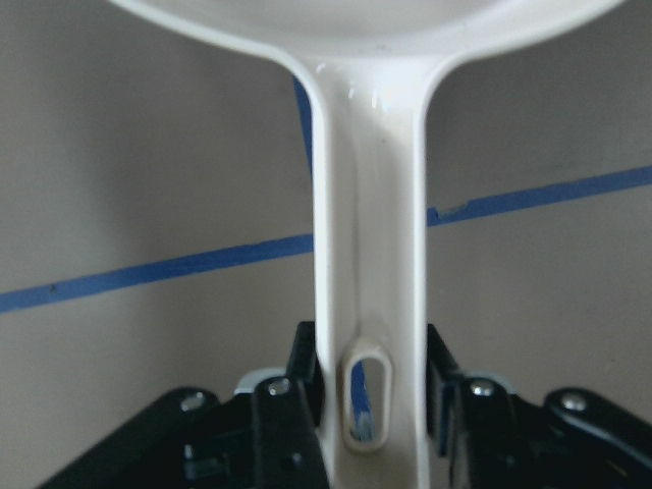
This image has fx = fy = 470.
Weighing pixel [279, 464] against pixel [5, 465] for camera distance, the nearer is pixel [279, 464].
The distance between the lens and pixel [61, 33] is 0.19 metres.
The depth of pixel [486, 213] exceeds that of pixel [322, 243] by 0.10 metres.
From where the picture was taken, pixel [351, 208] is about 0.15 metres away.
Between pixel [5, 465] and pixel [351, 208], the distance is 0.23 metres.
